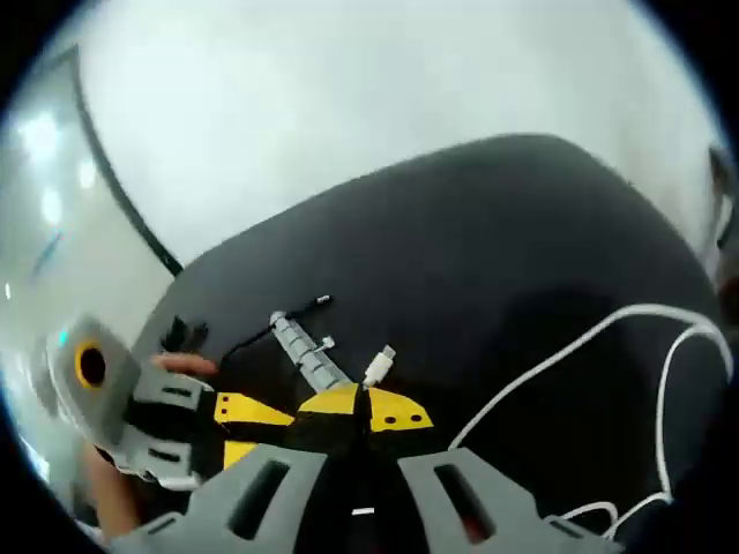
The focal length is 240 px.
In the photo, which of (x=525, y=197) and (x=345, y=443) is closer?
(x=345, y=443)

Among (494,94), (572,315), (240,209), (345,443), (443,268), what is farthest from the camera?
(240,209)

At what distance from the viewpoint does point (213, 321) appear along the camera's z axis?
0.29 meters

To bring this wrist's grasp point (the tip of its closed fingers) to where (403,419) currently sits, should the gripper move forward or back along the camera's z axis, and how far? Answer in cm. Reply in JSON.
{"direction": "back", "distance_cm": 4.9}

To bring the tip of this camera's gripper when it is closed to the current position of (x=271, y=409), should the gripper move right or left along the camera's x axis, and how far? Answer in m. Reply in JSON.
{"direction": "left", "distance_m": 0.071}

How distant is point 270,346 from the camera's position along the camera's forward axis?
0.20 metres

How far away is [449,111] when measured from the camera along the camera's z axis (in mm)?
306

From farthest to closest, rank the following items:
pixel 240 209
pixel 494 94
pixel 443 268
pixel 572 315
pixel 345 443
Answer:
pixel 240 209, pixel 494 94, pixel 443 268, pixel 572 315, pixel 345 443

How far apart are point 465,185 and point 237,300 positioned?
32.1cm

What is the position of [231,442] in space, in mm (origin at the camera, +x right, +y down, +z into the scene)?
(-77, 91, 97)

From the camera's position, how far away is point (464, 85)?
26.6 cm

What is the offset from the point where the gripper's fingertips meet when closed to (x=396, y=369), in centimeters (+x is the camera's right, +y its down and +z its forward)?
(0.4, -0.4, 0.2)

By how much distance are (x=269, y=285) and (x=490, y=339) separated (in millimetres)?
249

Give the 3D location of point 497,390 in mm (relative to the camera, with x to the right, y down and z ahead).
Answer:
(60, 53, 95)

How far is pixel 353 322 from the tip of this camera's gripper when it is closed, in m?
0.06

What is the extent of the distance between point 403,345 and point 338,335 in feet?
0.17

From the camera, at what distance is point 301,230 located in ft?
1.18

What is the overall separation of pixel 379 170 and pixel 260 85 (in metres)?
0.29

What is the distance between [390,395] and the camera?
9.9 cm

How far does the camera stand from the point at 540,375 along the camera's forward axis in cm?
8.8

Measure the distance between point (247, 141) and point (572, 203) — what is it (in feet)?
1.79

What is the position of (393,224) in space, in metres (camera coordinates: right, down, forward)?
(0.024, -0.057, 0.246)

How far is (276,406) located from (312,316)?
0.264 feet

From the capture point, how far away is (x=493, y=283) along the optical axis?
0.459 feet

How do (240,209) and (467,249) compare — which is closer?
(467,249)

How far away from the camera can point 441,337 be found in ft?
0.43
